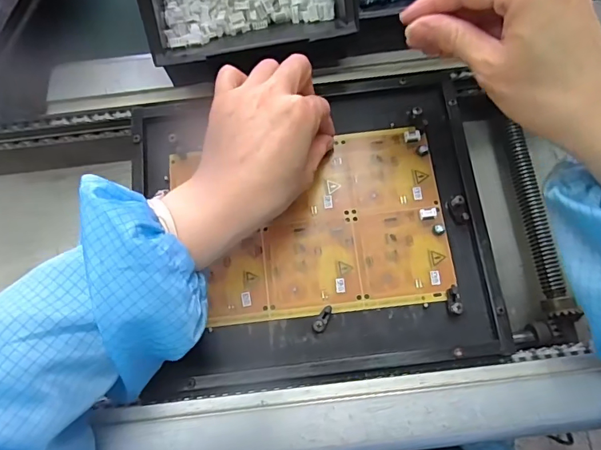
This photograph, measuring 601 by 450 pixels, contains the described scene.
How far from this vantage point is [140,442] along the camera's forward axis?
1.004 feet

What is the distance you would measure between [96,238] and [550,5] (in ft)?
0.841

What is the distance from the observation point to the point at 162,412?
31.5cm

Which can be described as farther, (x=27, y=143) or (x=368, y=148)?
(x=27, y=143)

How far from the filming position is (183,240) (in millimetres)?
252

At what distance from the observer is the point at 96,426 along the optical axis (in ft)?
0.991

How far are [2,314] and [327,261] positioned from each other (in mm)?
211

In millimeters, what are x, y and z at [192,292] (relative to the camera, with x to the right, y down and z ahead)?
(-60, 37, 247)

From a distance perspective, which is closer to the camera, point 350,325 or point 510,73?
point 510,73

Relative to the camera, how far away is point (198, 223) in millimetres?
254

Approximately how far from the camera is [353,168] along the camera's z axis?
0.365 meters

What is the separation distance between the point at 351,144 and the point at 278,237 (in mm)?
99

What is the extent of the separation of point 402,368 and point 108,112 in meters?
0.325

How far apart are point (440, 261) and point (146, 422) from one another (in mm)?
244

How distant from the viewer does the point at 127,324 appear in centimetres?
23.0

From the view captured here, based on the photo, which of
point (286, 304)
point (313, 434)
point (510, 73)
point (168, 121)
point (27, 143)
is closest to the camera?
point (510, 73)

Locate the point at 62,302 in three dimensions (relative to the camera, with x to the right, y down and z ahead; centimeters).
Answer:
(-12.3, 4.0, 22.9)

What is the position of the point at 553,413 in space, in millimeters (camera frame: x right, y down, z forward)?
(171, 128, 306)

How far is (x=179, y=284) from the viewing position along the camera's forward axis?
239 mm

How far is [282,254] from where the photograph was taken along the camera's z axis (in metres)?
0.346

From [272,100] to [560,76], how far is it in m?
0.158

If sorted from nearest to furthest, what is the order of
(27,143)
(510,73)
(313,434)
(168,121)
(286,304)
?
(510,73), (313,434), (286,304), (168,121), (27,143)

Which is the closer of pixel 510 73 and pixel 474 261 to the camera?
pixel 510 73
